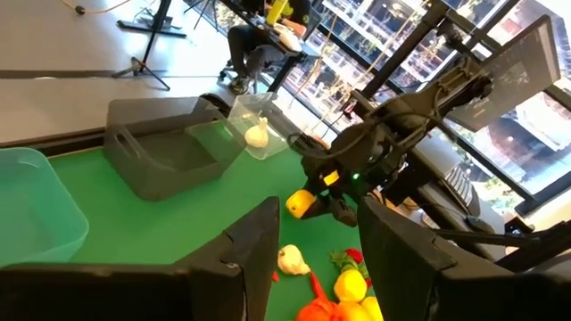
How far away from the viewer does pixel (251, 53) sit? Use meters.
approx. 2.481 meters
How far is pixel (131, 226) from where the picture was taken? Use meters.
approx. 0.373 meters
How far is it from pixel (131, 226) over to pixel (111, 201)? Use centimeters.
approx. 4.5 centimeters
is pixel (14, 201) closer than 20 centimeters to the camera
no
